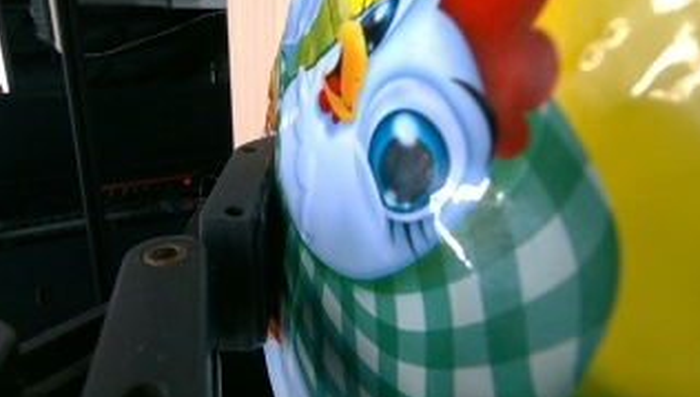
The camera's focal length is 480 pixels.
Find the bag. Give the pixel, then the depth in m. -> (x=539, y=187), 0.051 m
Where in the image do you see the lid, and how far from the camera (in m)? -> The camera can't see the lid from here.
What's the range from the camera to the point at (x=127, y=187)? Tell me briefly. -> About 1.796 m.
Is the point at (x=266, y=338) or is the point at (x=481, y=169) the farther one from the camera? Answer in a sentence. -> The point at (x=266, y=338) is farther.
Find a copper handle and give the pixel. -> I don't see any copper handle in this image.
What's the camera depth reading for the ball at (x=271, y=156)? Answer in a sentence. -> I can't find the ball in this picture.
